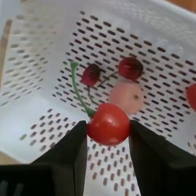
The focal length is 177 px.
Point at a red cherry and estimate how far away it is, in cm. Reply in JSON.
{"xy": [108, 124], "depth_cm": 9.5}
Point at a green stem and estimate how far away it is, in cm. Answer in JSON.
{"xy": [77, 87], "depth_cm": 20.4}
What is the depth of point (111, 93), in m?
0.178
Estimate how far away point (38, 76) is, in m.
0.193
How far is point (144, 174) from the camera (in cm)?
7.6
